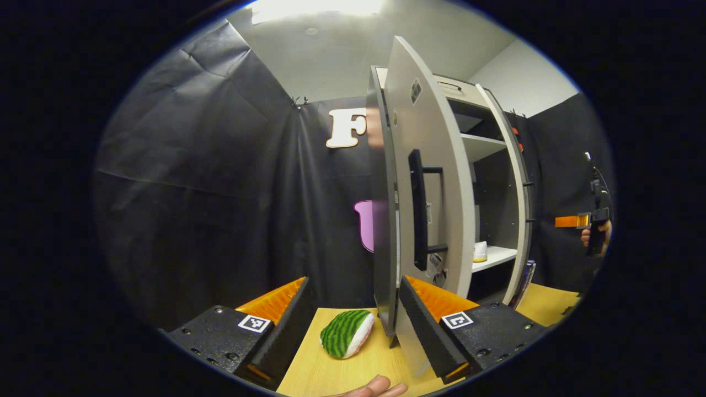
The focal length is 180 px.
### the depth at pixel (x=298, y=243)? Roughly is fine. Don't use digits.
Eighty-four centimetres

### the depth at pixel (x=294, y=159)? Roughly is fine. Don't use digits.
Eighty-eight centimetres

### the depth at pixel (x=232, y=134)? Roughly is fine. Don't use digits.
Forty centimetres

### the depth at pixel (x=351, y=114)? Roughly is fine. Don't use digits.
Ninety-one centimetres

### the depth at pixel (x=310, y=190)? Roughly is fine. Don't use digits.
Ninety centimetres

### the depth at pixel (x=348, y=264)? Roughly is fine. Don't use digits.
Eighty-six centimetres

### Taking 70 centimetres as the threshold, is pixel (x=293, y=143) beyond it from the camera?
Yes

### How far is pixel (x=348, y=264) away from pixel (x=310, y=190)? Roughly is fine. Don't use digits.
Forty-eight centimetres

